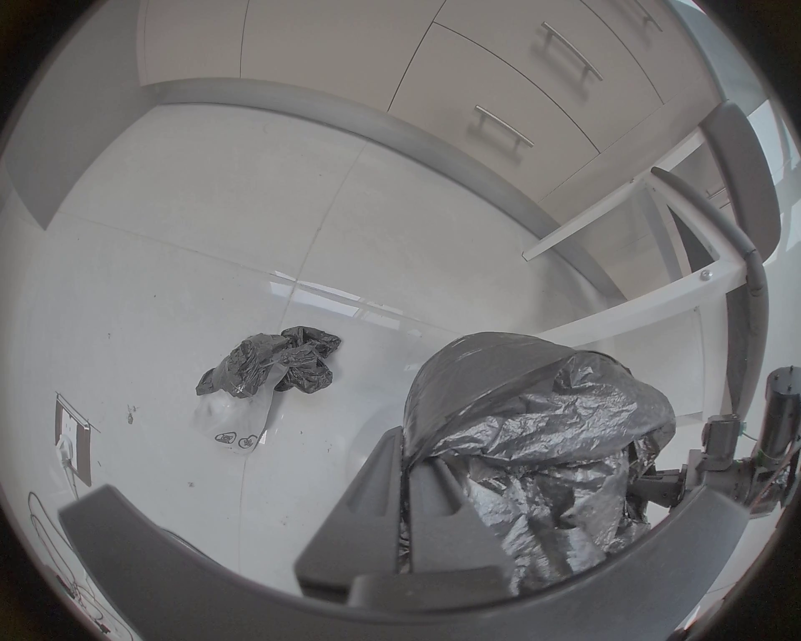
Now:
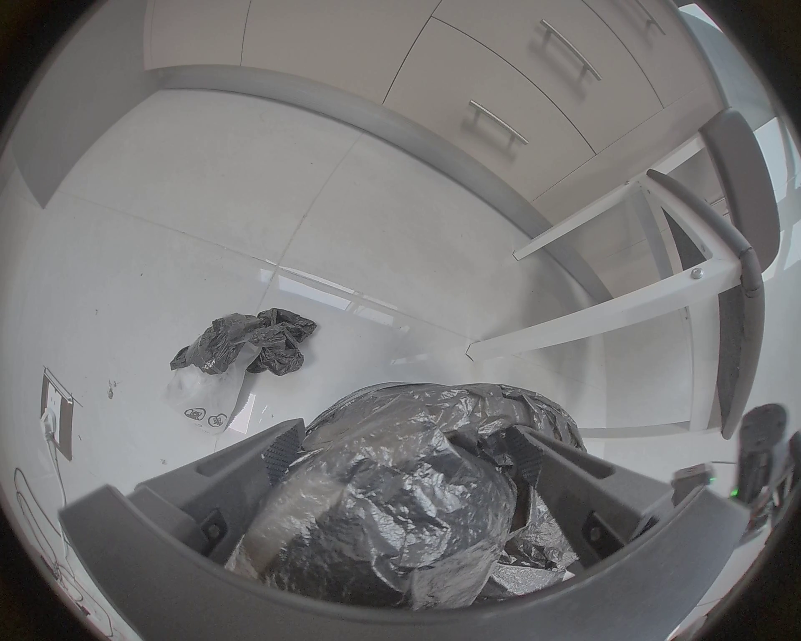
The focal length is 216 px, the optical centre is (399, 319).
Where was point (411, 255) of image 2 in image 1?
[426, 263]
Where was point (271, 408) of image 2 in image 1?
[300, 425]
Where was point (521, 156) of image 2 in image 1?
[527, 158]
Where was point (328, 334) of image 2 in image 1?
[350, 347]
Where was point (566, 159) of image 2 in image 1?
[571, 159]
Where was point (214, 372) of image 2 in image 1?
[244, 396]
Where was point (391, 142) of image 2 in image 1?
[396, 150]
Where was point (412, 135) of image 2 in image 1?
[417, 141]
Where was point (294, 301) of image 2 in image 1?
[314, 315]
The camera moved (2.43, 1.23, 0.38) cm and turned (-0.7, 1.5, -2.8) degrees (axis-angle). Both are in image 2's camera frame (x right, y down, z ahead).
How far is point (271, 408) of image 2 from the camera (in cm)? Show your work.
Same point in image 1: (300, 425)
Lens distortion: too large to triangulate
Estimated depth ≈ 24.6 cm
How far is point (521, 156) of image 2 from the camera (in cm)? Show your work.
Same point in image 1: (527, 158)
Lens distortion: too large to triangulate
Estimated depth ≈ 39.4 cm
